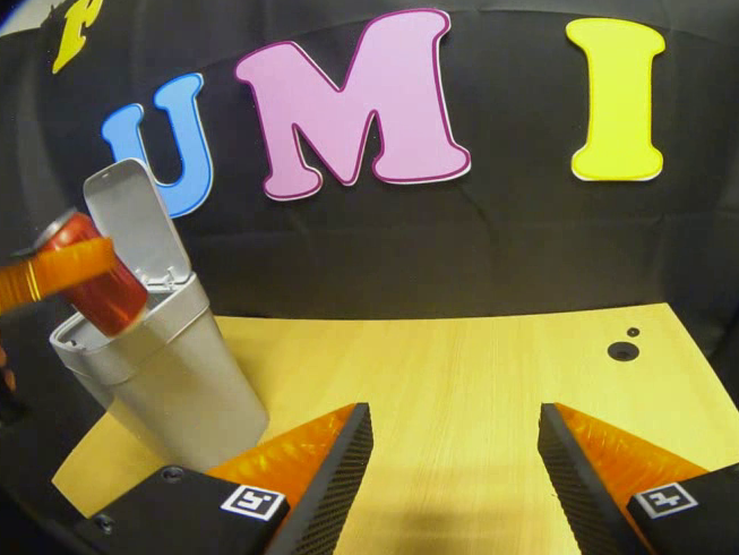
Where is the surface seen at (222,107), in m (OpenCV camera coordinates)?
(-0.286, -0.343, 0.566)

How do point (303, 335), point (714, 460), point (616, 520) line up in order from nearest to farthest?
point (616, 520), point (714, 460), point (303, 335)

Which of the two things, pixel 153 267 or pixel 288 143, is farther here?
pixel 288 143

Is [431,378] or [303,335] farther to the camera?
[303,335]

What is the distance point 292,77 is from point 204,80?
19.6cm

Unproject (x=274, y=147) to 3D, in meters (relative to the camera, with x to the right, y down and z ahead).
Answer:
(-0.175, -0.251, 0.591)

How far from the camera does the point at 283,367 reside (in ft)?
2.216

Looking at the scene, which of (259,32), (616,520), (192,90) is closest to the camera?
(616,520)

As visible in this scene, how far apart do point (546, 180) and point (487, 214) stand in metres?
0.117

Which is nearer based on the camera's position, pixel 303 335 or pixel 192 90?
pixel 192 90

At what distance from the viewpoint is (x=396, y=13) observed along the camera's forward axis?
1.366ft

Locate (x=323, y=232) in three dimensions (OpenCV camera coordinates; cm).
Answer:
(-8.7, -9.2, 66.9)

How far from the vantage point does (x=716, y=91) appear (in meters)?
0.318

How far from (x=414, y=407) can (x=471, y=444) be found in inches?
4.60

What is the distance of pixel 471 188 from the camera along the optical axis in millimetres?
552

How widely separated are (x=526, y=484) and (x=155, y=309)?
49.3 centimetres

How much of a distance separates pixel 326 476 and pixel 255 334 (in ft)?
2.498

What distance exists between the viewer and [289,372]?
25.90 inches

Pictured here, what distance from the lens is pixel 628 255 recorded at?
0.539m

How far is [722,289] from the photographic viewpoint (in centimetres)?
50.3

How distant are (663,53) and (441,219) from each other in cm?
51.3

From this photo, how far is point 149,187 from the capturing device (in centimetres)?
39.5

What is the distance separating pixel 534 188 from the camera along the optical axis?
522mm
